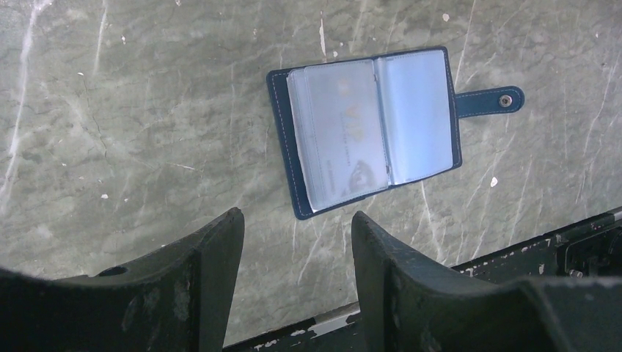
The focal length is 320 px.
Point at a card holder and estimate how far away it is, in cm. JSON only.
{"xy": [312, 99], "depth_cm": 21.0}
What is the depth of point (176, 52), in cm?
18.7
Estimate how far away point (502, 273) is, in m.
0.327
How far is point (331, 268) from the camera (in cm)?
24.6
